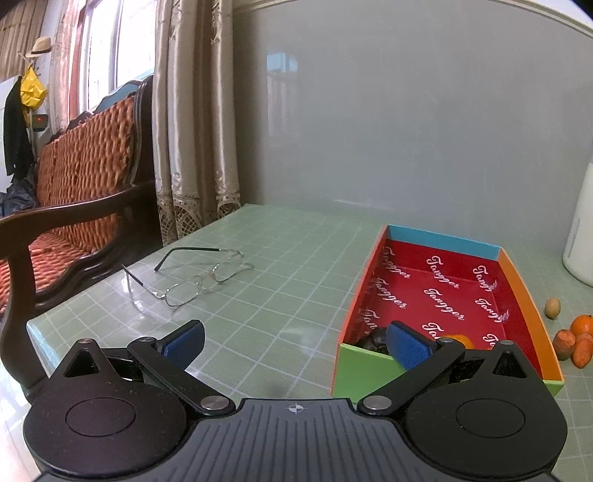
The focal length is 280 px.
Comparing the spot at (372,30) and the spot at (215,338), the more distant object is the spot at (372,30).
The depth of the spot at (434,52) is 38.7 centimetres.
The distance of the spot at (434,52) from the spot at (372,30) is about 13.8 centimetres.
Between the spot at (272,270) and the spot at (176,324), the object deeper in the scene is the spot at (272,270).
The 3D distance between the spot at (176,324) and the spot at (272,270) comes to 15.0 centimetres.
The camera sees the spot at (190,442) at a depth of 4.5 centimetres.
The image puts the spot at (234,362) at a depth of 22.0 centimetres.
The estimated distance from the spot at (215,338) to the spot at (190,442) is 21.2 centimetres.
